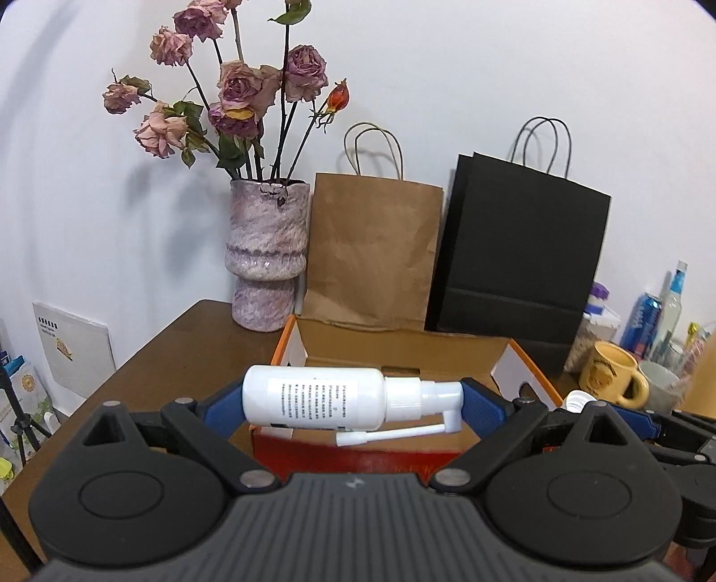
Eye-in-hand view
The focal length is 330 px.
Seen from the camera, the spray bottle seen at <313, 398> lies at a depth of one hundred twenty-four millimetres.
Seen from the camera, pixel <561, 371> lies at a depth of four hundred ninety-eight millimetres.
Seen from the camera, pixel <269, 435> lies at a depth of two hundred forty millimetres.
